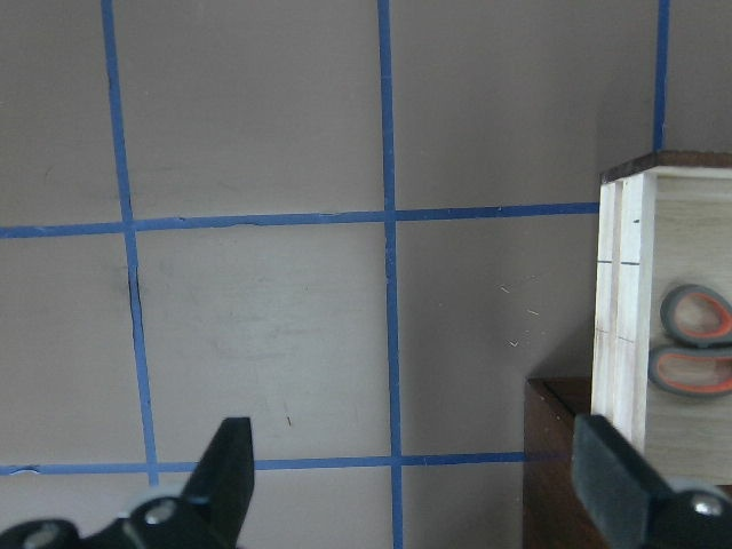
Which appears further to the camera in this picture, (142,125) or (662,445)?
(142,125)

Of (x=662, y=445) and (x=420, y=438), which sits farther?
(x=420, y=438)

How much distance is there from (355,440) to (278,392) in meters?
0.09

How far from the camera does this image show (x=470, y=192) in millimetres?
482

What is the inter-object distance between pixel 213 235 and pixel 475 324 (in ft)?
0.84

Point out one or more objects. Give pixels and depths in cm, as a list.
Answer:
- dark wood box (561, 459): 41.0 cm

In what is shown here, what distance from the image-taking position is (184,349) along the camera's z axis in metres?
0.50

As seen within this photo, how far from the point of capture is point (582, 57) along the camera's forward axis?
0.47 meters

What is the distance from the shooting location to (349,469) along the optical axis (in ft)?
1.67

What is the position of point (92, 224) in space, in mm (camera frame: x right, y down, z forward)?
(-258, -45, 488)

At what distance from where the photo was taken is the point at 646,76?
1.536 ft

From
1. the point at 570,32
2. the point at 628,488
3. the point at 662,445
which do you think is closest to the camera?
the point at 628,488

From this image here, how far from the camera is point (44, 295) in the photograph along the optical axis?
0.50 m

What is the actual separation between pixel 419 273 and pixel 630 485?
37.8 centimetres

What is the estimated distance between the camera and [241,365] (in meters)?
0.50

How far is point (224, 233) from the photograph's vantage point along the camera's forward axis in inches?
19.24

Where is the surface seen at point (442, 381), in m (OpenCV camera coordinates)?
(0.067, 0.102, 0.500)

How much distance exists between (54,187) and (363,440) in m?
0.37
